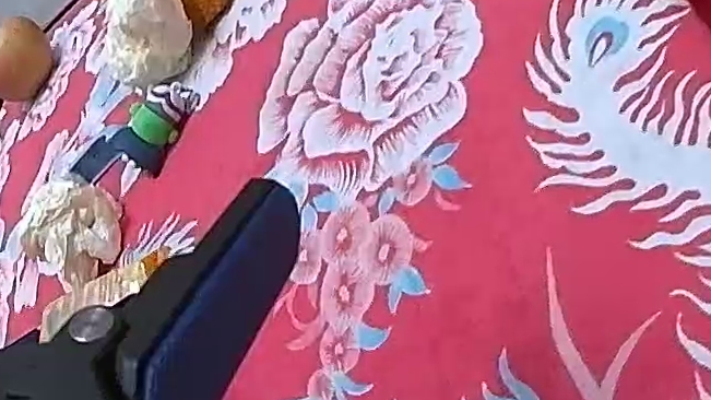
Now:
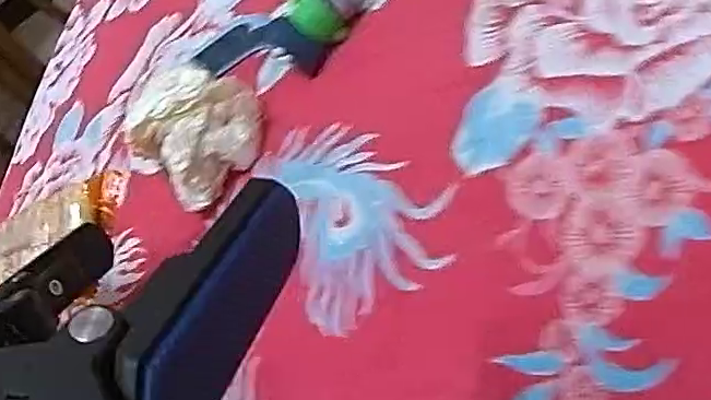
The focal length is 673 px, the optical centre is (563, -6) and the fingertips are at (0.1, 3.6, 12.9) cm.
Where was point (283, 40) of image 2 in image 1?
[128, 147]
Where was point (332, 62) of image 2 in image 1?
[168, 162]
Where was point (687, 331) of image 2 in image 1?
[406, 376]
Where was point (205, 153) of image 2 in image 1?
[76, 252]
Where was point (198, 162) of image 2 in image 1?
[71, 260]
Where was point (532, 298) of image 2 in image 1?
[300, 352]
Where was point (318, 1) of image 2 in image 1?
[149, 110]
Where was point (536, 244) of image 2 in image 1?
[301, 305]
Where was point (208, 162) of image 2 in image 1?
[80, 259]
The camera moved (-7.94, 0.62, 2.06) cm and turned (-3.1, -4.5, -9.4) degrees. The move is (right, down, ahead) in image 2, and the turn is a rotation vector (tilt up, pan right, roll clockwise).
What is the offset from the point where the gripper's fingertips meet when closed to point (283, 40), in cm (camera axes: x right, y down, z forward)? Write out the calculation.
In image 1: (128, 147)
Lens distortion: too large to triangulate
Depth ~ 27.0 cm
Right of the camera ~ -12.0 cm
Down from the camera ~ 2.0 cm
From the fingertips = (right, down, depth) - fingertips = (-12.0, 2.0, 27.0) - (0.1, 3.6, 12.9) = (-12.1, -1.6, 14.1) cm
Is that point where the fingertips would close? no
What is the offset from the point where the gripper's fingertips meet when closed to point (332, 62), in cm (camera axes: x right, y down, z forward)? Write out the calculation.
In image 1: (168, 162)
Lens distortion: too large to triangulate
Depth ~ 27.7 cm
Right of the camera ~ -10.0 cm
Down from the camera ~ 2.9 cm
From the fingertips = (right, down, depth) - fingertips = (-10.0, 2.9, 27.7) - (0.1, 3.6, 12.9) = (-10.1, -0.7, 14.8) cm
Is that point where the fingertips would close? no
